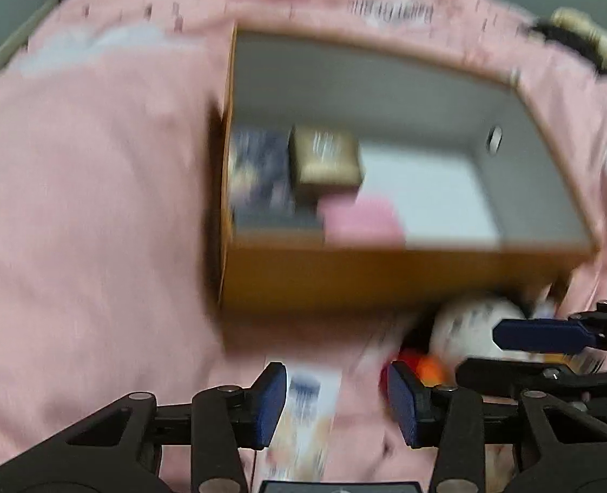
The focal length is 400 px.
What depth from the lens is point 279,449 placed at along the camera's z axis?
245 mm

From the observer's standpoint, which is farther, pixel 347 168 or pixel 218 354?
pixel 347 168

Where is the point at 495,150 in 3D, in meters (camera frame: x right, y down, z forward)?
(0.216, -0.114, 0.415)

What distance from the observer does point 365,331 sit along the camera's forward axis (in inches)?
12.21

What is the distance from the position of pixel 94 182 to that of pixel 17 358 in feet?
0.337

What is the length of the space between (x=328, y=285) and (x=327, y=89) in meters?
0.219

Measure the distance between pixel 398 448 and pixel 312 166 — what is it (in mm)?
236

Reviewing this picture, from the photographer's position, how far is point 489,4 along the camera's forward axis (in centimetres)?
90.0

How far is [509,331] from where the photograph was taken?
19.9 centimetres

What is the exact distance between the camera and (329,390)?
279mm

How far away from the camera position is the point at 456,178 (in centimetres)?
43.5

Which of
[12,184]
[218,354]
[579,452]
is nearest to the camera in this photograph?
[579,452]

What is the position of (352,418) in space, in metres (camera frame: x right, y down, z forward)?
(0.034, 0.126, 0.275)

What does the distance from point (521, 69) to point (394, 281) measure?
0.448 meters

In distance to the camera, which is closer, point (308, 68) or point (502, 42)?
point (308, 68)

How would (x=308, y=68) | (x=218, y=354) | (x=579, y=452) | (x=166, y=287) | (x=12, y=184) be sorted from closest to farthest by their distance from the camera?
(x=579, y=452) → (x=12, y=184) → (x=166, y=287) → (x=218, y=354) → (x=308, y=68)

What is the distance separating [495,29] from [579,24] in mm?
406

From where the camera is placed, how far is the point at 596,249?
0.266 meters

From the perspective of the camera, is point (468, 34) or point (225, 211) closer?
point (225, 211)

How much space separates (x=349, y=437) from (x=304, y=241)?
15.4 centimetres

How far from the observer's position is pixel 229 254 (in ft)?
0.688

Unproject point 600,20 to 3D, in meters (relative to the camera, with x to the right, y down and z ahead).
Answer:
(1.614, -1.331, 1.538)

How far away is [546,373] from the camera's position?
0.443 ft
